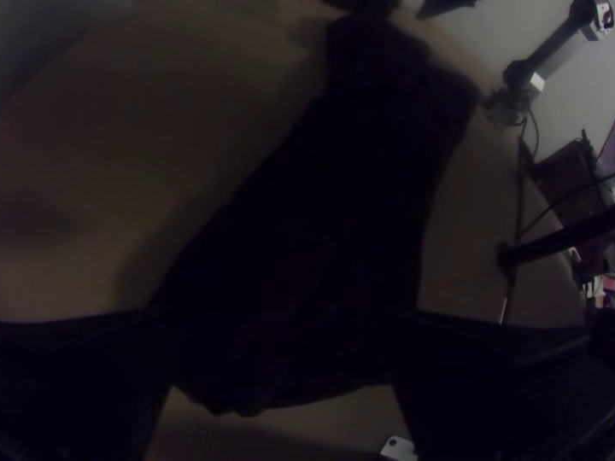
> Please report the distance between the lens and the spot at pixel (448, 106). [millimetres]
377 mm
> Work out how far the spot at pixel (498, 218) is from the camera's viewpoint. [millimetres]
401 mm
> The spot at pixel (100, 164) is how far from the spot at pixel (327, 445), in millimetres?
364 mm
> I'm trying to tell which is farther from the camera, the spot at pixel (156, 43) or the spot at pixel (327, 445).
the spot at pixel (156, 43)
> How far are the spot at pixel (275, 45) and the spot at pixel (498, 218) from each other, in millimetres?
435 mm
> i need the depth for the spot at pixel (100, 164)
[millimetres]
247 mm
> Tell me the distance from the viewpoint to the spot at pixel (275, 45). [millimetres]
380 mm
